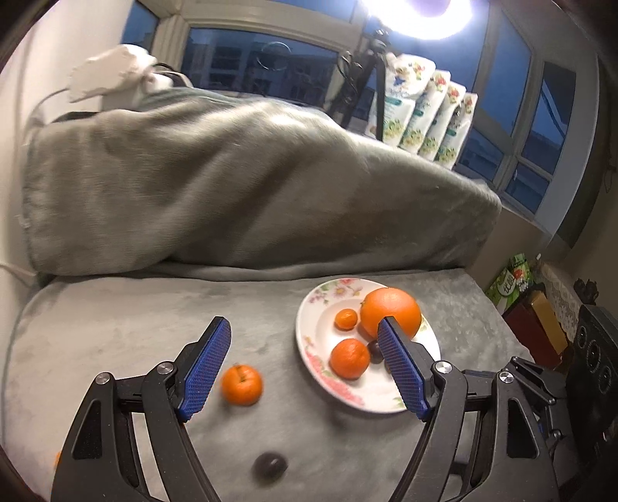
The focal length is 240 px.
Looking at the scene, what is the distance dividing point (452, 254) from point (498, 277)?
44.1 centimetres

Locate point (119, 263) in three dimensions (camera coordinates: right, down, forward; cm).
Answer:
(-21.9, 0.9, 22.0)

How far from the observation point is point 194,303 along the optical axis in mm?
244

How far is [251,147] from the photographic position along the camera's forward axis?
0.206 meters

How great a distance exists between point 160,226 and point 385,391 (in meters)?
0.288

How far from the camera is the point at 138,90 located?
5.94 inches

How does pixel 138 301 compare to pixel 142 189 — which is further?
pixel 138 301

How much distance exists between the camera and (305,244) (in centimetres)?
30.3

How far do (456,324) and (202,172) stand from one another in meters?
0.414

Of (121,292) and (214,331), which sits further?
(121,292)

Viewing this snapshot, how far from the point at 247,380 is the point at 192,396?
0.124m

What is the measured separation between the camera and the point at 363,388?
0.208m

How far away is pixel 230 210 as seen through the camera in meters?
0.238

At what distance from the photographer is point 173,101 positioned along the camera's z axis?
0.522 feet

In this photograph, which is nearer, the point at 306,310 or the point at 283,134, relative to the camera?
the point at 283,134

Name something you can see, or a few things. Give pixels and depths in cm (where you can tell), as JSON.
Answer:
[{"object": "dark round fruit", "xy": [270, 466]}, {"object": "loose mandarin", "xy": [241, 384], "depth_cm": 16.8}, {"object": "floral plate", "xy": [313, 328], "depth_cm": 24.1}, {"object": "grey blanket", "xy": [116, 328], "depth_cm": 18.4}]

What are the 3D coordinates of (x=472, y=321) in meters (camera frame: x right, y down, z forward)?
(0.299, 0.116, 0.332)

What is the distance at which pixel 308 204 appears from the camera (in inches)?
10.36
